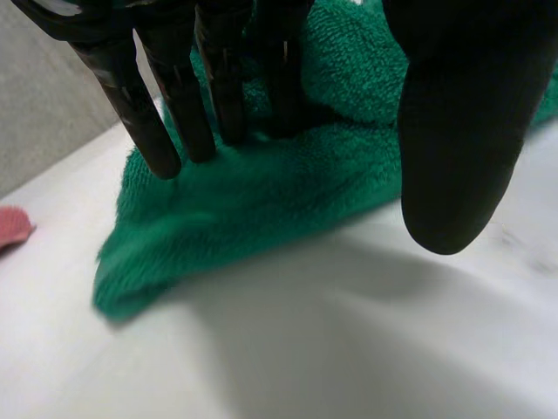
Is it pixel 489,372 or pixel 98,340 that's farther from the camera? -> pixel 98,340
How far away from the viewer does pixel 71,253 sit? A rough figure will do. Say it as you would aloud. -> twenty-six centimetres
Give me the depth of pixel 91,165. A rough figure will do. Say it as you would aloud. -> forty-six centimetres
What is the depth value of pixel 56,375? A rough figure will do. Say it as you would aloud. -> sixteen centimetres
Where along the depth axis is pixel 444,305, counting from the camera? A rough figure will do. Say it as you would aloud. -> twelve centimetres
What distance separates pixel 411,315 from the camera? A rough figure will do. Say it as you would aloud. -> twelve centimetres
